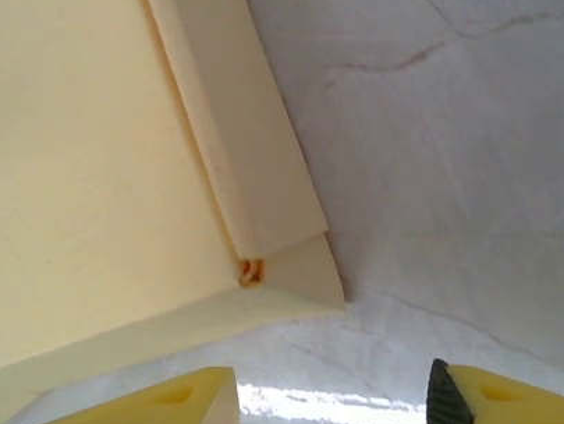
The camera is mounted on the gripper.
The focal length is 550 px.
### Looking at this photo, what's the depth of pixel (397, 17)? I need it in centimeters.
About 12.6 centimeters

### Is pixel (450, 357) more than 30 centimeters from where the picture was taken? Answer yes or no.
No

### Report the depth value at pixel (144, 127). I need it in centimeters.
About 11.0 centimeters

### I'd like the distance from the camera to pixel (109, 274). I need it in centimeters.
About 11.7 centimeters

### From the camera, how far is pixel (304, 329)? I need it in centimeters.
About 14.6 centimeters

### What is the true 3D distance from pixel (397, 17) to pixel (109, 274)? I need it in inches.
About 3.4 inches

